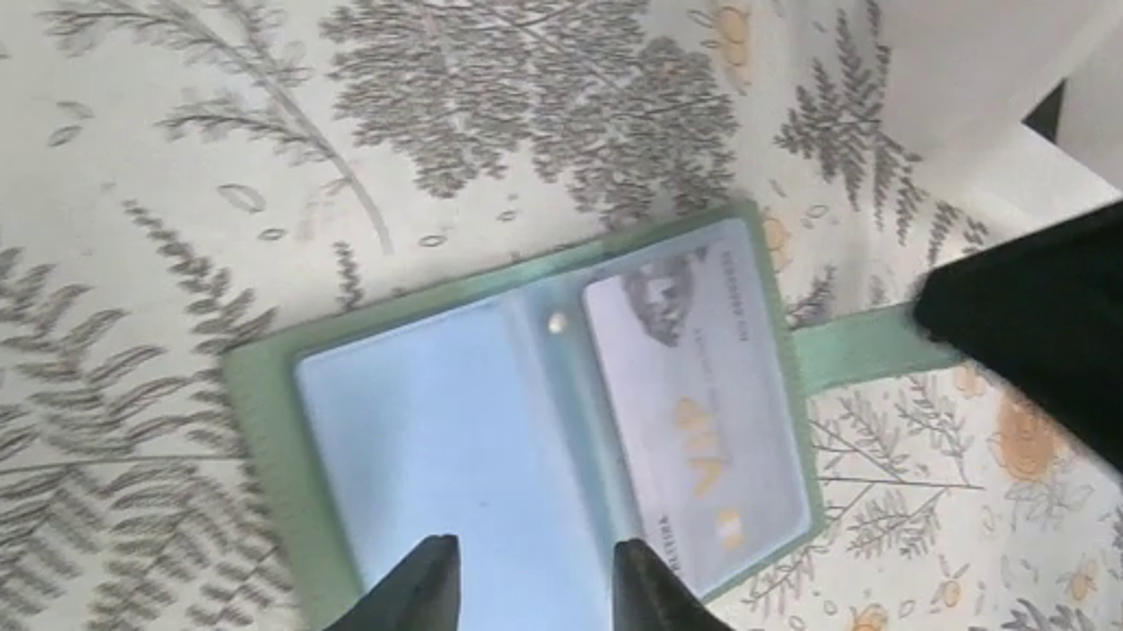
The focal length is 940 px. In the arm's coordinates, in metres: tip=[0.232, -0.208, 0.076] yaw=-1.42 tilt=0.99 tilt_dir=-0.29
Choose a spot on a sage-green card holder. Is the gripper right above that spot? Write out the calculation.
Sage-green card holder: at (542, 409)
Where the gripper would land: (376, 522)
Error right in the picture ≈ 0.043 m
Error up in the picture ≈ 0.025 m
Picture right, in the arm's axes = (cos(yaw), sin(yaw)) = (cos(-1.42), sin(-1.42)) = (0.150, -0.989)
Picture up, in the arm's axes = (-sin(yaw), cos(yaw)) = (0.989, 0.150)
Move = error right × picture right + error up × picture up = 0.043 × (0.150, -0.989) + 0.025 × (0.989, 0.150) = (0.031, -0.039) m
Goal = tip + move = (0.232, -0.208) + (0.031, -0.039) = (0.263, -0.247) m
Distance to move = √(0.031² + (-0.039)²) = 0.050 m
Lined up (within 0.02 m)? 0.050 ≥ 0.02, so no
